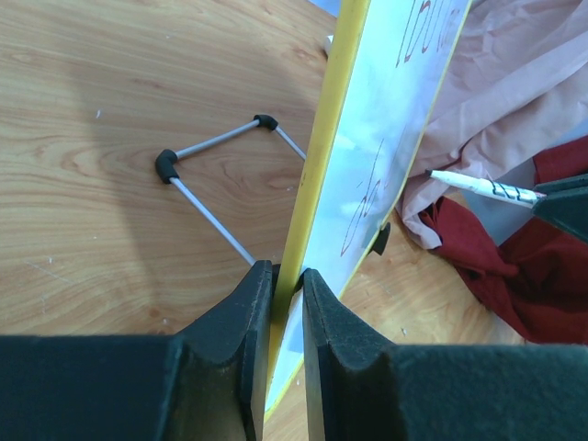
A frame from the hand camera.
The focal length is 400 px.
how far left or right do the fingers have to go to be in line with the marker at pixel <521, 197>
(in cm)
right 14
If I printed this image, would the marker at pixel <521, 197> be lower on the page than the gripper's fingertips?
no
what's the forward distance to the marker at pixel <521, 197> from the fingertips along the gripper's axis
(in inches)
4
